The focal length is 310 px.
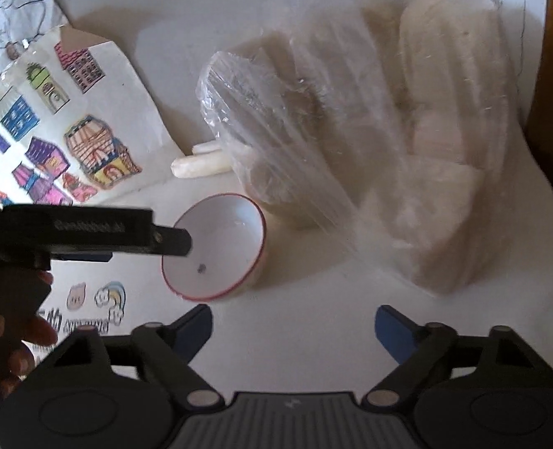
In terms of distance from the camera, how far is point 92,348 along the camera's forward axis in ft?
0.223

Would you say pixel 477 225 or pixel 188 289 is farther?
pixel 188 289

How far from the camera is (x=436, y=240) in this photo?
12.1cm

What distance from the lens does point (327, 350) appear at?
0.185 meters

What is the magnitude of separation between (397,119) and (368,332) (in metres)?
0.130

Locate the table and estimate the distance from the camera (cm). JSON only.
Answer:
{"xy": [311, 320], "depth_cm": 20.0}

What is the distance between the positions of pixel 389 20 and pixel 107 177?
34.3 cm

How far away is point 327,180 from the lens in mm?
192

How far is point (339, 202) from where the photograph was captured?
0.658ft

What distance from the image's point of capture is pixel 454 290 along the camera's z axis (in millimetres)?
160

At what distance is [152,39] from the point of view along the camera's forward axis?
21.4cm

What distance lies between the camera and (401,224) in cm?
12.9

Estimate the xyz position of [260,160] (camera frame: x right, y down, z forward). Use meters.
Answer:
(-0.011, -0.042, 0.200)

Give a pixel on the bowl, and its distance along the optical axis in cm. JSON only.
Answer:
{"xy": [224, 250], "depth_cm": 24.9}

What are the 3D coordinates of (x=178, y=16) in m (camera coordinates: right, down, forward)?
(-0.082, -0.170, 0.200)

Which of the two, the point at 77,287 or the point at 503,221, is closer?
the point at 503,221

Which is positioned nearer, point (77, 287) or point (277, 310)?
point (277, 310)

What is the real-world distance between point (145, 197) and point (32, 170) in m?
0.182

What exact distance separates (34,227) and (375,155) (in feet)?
0.549
